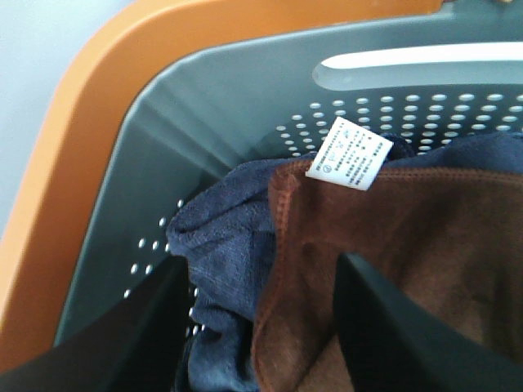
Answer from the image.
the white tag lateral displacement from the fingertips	right 0.040 metres
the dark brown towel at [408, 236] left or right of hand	right
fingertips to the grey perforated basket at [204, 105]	0.081 metres
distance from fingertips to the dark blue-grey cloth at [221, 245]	0.070 metres
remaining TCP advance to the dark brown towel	0.054 metres
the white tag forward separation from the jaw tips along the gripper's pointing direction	0.069 metres
